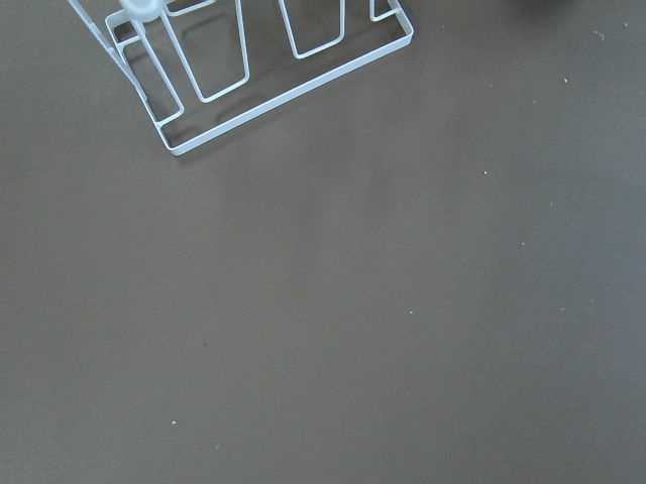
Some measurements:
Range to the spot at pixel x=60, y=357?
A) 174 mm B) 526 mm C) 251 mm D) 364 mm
D)
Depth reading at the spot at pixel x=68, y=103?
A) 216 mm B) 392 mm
B)
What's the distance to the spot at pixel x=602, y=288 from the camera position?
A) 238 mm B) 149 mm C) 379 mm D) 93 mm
C)
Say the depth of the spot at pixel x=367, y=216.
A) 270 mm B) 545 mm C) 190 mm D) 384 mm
D)
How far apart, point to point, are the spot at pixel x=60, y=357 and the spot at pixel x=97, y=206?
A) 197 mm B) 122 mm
B)
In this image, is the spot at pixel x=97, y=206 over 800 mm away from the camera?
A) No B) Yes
A)
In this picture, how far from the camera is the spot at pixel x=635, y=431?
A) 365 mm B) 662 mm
A)
